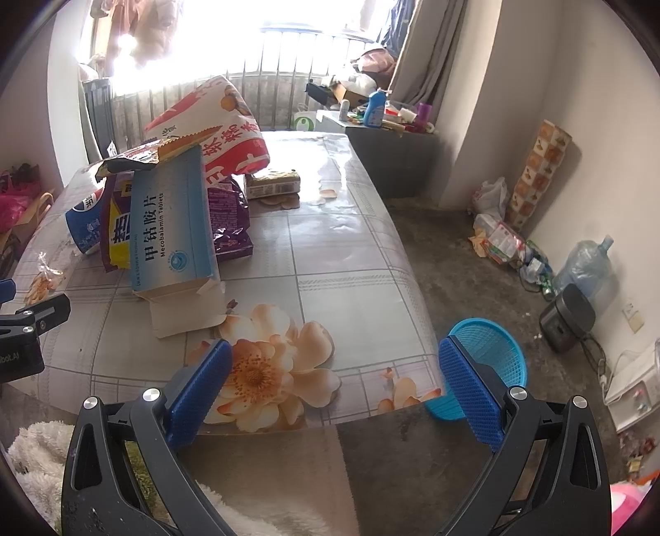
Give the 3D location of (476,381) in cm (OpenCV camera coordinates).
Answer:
(4.8, 3.9, 7.3)

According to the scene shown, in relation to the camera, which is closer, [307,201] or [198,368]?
[198,368]

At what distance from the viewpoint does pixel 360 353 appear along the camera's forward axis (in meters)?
0.192

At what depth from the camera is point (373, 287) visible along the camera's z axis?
0.806ft

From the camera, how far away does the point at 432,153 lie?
49.76 inches

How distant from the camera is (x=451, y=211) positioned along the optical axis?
142.0cm

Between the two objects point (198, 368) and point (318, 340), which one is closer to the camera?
point (198, 368)

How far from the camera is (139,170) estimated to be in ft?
0.553

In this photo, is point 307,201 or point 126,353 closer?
point 126,353

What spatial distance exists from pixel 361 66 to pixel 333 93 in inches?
12.60

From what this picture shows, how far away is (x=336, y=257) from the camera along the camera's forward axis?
26.6 centimetres

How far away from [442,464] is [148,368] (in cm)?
70.9

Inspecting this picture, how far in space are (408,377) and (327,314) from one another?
86mm

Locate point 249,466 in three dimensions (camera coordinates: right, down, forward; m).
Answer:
(-0.061, 0.137, 0.130)

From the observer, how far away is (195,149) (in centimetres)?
18.6

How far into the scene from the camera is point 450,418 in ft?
1.824

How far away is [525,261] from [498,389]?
4.576 feet

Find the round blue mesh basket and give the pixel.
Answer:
(491, 350)
